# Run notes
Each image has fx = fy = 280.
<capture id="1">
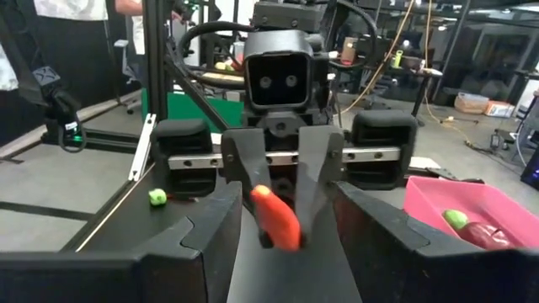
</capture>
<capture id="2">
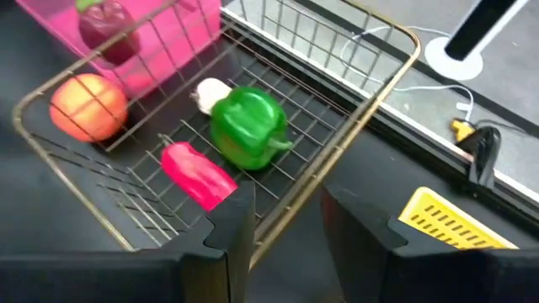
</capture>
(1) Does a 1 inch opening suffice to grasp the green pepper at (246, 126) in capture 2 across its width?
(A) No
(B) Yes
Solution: (A)
